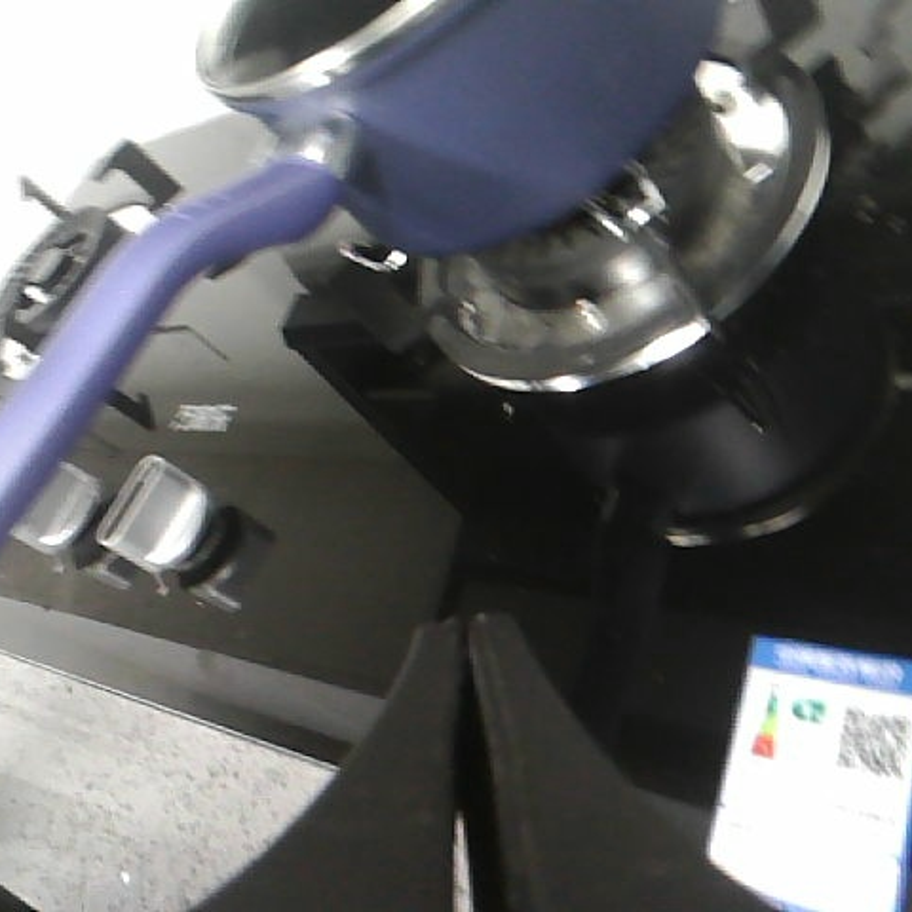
Question: Where is the pot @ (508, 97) left-right relative to the gripper fingers, and how far?
Answer: The side offset from the fingertips to the pot works out to 1.0 centimeters right.

Question: For a straight-on approach to the long purple-blue handle, what lateral and vertical repositioning does the gripper need first?
Answer: Aligning the claw with the long purple-blue handle in the gripper's own frame takes 9.4 centimeters left and 0.2 centimeters up.

Question: gap between jaw tips and the energy sticker?
Answer: Right now, the energy sticker is 15.4 centimeters from the gripper tips.

